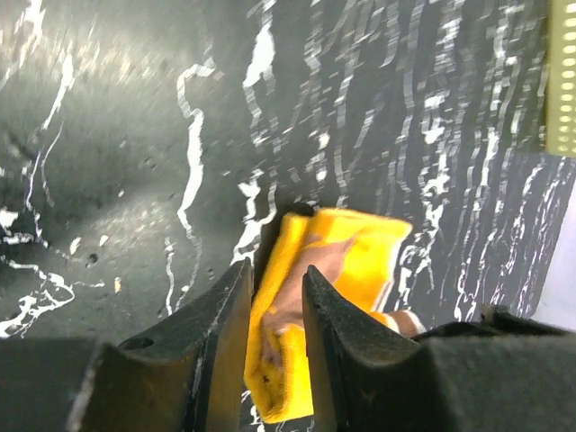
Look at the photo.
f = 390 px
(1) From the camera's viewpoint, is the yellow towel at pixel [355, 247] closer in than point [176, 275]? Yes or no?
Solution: No
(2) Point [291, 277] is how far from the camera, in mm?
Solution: About 239 millimetres
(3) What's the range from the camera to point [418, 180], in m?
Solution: About 0.339 metres
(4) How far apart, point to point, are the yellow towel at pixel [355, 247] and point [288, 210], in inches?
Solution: About 2.3 inches
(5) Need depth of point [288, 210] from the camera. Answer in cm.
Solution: About 24.3 centimetres
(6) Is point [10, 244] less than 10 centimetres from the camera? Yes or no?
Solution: No
